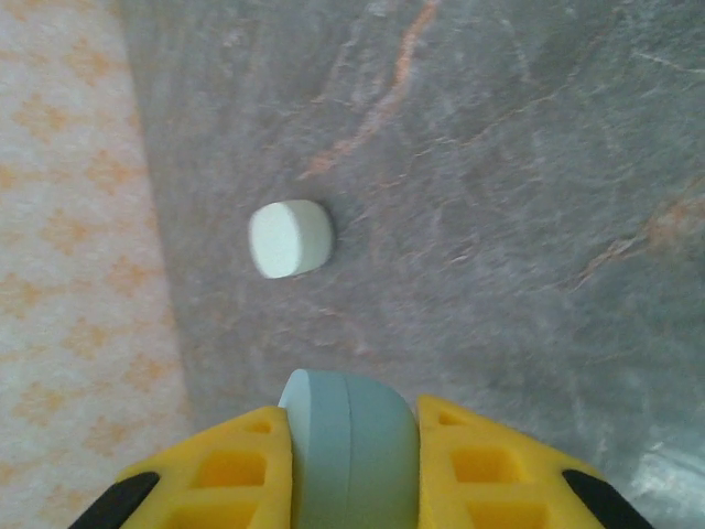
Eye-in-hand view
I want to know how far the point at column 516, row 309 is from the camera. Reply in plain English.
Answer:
The camera is 15.2 cm from the point at column 516, row 309.
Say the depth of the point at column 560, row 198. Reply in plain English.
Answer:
The depth is 13.3 cm.
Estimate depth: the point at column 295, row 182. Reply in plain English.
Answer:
I'd say 25.5 cm.
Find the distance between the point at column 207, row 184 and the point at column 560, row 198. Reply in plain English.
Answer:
The distance is about 31.0 cm.
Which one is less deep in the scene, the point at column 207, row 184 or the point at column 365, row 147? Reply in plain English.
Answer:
the point at column 365, row 147
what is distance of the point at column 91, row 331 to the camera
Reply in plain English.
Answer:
That's 57.8 cm.
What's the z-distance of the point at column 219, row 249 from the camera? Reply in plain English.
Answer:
Maybe 37.5 cm.
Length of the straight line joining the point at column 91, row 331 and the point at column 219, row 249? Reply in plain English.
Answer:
33.1 cm or so.
